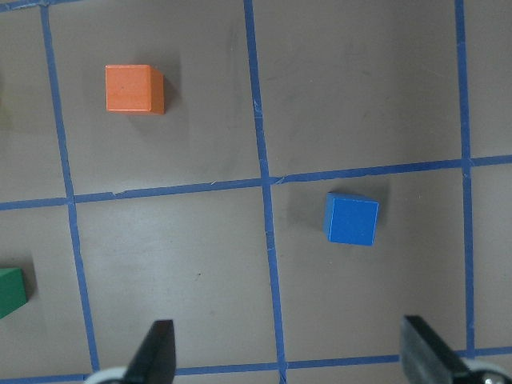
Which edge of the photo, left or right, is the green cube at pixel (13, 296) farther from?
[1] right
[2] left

1

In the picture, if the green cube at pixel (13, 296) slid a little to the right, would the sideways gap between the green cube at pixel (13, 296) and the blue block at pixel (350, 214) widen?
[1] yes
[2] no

2

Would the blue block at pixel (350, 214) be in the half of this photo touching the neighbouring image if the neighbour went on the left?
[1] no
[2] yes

1

